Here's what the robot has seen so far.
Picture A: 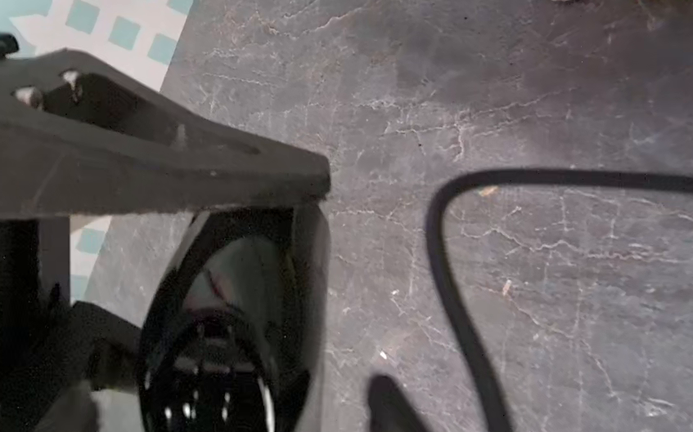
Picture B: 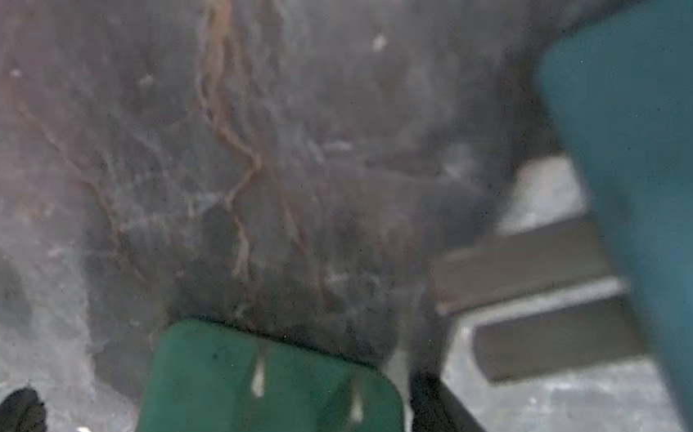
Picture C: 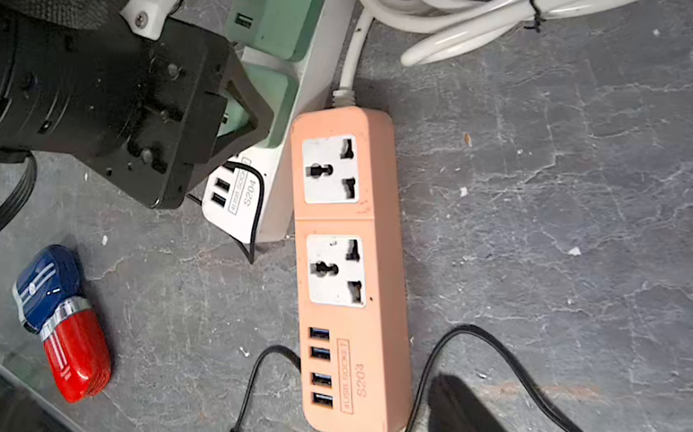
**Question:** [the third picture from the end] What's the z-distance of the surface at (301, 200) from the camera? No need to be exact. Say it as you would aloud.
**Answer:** Five inches.

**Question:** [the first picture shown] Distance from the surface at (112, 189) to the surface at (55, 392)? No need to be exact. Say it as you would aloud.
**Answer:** Three inches.

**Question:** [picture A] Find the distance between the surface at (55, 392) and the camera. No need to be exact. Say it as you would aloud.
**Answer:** Five inches.

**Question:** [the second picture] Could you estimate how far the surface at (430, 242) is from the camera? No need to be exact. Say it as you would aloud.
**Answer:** Three inches.

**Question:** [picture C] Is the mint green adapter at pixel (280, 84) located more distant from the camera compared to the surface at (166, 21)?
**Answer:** Yes.

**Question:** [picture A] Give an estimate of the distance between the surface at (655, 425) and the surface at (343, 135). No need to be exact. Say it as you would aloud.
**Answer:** Seven inches.

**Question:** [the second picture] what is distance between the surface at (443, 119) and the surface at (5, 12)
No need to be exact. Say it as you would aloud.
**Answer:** Two inches.

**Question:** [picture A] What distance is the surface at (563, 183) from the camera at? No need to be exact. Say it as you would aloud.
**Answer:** Ten inches.

